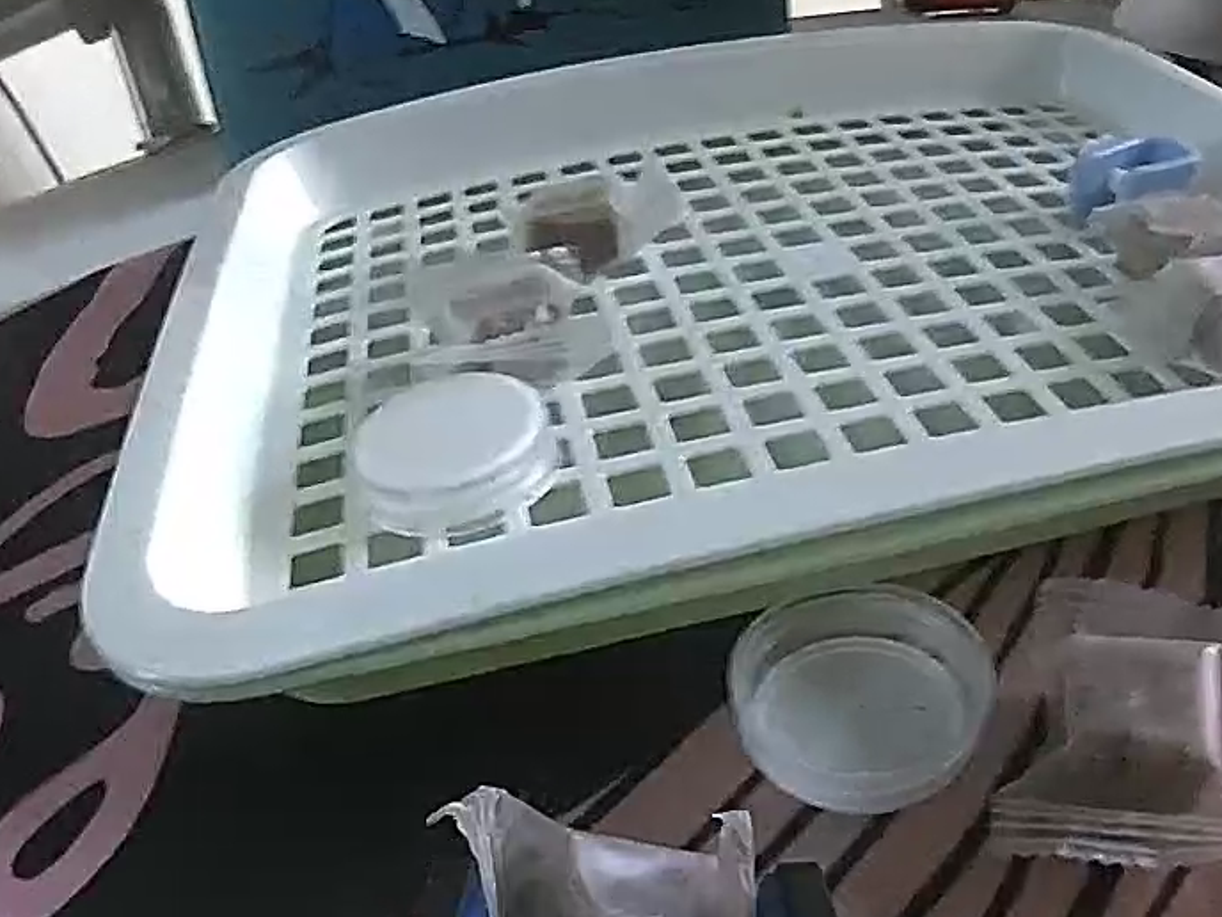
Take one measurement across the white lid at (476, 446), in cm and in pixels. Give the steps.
Physical span ≈ 3.8 cm
Edges: (354, 476), (551, 429)
Span in pixels = √((551 − 354)² + (476 − 429)²) = 203 px
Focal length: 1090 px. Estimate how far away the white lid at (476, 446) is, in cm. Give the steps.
Distance = focal length × physical span / span in pixels = 1090 × 3.8 / 203 = 20.4 cm
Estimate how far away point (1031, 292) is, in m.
0.241
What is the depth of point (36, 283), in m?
0.381
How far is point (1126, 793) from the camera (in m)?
0.142
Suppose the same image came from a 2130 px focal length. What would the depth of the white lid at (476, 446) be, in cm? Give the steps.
Distance = focal length × physical span / span in pixels = 2130 × 3.8 / 203 = 39.9 cm
